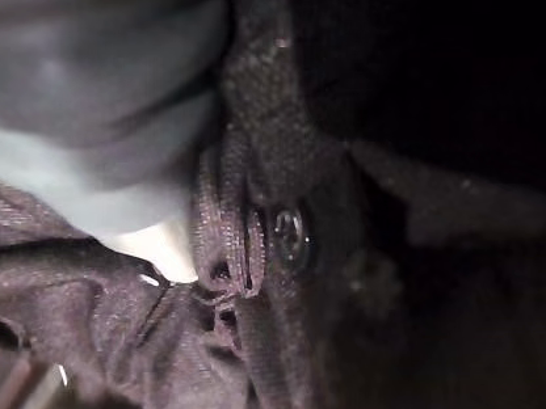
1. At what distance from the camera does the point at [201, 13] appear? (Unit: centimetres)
Approx. 6.5 cm
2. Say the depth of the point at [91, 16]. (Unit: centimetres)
Approx. 5.6 cm
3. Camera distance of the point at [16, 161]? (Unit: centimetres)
Approx. 7.6 cm
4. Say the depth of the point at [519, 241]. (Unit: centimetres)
Approx. 7.8 cm
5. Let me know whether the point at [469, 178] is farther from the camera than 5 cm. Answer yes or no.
Yes
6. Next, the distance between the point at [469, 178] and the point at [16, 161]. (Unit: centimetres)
Approx. 8.2 cm
